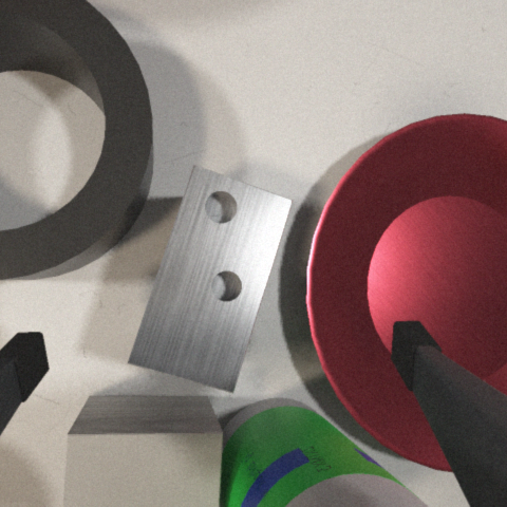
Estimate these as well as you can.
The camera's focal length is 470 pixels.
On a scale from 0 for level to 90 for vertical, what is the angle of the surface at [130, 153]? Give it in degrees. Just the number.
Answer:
0
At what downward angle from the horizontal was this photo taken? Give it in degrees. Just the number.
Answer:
78
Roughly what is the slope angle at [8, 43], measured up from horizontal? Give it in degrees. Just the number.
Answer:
90
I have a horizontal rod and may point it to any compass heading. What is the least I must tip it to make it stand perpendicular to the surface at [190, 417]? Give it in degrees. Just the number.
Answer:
0
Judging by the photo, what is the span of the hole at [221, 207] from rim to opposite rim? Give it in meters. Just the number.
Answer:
0.011
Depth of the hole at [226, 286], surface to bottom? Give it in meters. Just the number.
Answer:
0.011
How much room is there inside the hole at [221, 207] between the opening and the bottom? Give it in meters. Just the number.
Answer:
0.010
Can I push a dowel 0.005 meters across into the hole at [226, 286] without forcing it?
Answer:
yes
